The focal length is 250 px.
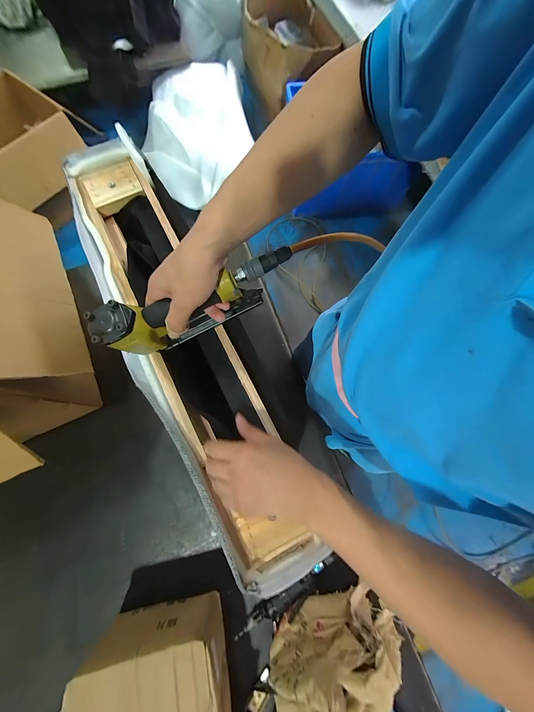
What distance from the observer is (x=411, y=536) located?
0.259 m

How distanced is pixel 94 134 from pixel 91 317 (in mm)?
1707

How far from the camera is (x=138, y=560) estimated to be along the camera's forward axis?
0.707 meters

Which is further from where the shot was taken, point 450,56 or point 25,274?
point 25,274

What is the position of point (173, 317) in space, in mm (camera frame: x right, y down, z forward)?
(-108, -45, 292)

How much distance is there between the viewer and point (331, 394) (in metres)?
0.436

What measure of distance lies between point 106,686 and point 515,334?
88.5 centimetres

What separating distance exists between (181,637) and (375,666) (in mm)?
403

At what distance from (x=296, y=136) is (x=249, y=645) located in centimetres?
106.2

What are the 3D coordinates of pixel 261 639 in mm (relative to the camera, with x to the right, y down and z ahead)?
(-15, 761, 675)

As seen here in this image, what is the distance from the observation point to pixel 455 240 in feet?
0.639

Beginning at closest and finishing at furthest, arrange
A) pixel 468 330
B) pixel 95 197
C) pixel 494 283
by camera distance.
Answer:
pixel 494 283, pixel 468 330, pixel 95 197

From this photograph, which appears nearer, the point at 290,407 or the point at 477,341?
the point at 477,341

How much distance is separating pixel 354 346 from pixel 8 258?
777mm

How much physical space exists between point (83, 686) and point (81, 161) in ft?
3.253

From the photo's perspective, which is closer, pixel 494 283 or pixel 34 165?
pixel 494 283

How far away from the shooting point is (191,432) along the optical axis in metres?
0.358

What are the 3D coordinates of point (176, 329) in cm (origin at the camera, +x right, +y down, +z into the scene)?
(-11.1, -3.2, 30.6)

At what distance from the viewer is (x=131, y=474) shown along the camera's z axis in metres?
0.766

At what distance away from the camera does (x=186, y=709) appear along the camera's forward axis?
0.496 m

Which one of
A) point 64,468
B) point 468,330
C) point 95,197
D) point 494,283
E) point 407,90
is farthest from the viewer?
point 64,468

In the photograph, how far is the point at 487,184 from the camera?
17.1 centimetres

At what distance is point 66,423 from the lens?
2.556 ft
